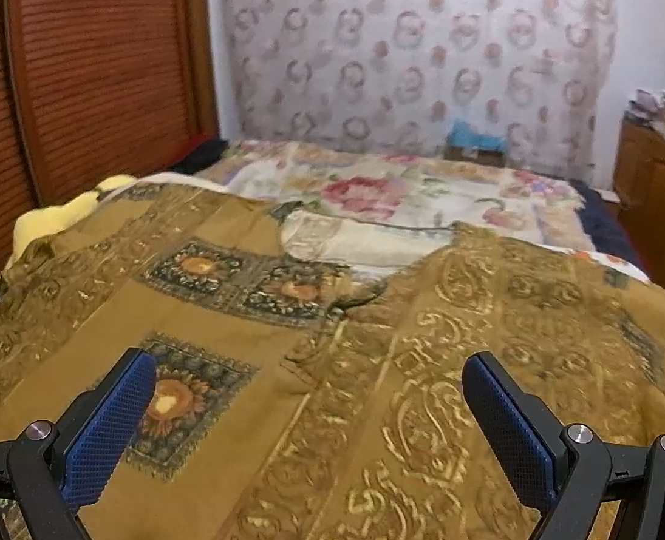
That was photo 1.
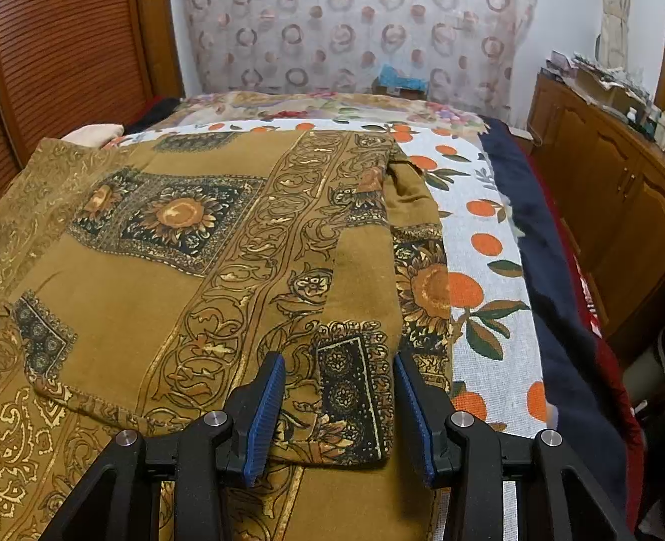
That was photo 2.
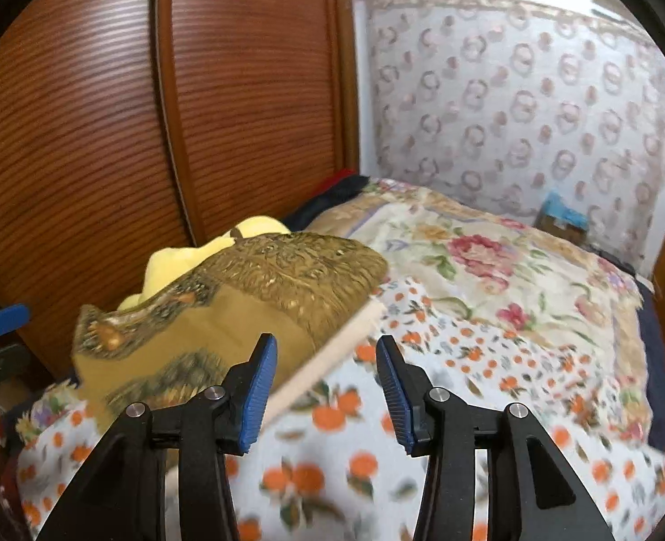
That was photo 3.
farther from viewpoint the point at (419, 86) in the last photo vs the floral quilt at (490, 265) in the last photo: point at (419, 86) in the last photo
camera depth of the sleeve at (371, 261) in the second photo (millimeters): 139
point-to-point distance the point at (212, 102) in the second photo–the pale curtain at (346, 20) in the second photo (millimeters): 1022
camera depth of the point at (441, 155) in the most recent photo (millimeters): 1688
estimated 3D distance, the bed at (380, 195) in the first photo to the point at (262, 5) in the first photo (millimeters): 1527
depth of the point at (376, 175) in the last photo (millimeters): 2124
